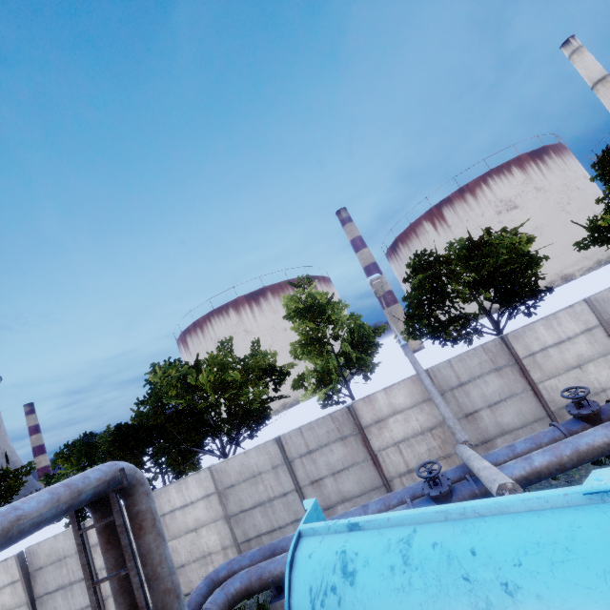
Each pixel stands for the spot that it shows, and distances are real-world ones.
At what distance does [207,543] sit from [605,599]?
12079 mm

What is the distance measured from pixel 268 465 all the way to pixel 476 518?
8.49m

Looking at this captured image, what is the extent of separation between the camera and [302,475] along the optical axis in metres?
10.8

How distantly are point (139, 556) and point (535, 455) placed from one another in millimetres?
9375

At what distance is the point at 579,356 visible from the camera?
32.8ft

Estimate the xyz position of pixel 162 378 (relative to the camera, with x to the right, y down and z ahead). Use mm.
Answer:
(-6260, 3245, 13398)

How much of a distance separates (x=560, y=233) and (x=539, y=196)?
963 cm

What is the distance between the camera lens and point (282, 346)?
252 feet

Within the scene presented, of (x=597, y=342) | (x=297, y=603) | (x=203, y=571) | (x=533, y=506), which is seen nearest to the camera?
(x=533, y=506)

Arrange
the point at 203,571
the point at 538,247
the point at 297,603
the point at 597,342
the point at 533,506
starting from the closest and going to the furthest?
the point at 533,506 → the point at 297,603 → the point at 597,342 → the point at 203,571 → the point at 538,247

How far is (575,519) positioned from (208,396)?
13.6 m

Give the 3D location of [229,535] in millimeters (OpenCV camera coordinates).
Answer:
(-2744, 8337, 11047)

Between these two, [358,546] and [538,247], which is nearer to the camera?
[358,546]

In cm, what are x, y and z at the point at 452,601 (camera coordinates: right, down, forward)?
(167, 337, 346)

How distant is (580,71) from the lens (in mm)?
72062

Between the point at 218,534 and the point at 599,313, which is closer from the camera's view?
the point at 599,313

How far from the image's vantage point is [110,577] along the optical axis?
20.1 ft

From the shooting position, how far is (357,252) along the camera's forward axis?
73125mm

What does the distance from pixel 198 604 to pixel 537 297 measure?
1723cm

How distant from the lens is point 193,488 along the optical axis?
11.5 metres

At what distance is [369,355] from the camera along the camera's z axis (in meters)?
16.4

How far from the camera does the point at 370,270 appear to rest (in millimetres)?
71500

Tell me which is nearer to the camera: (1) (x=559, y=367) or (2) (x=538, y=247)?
(1) (x=559, y=367)
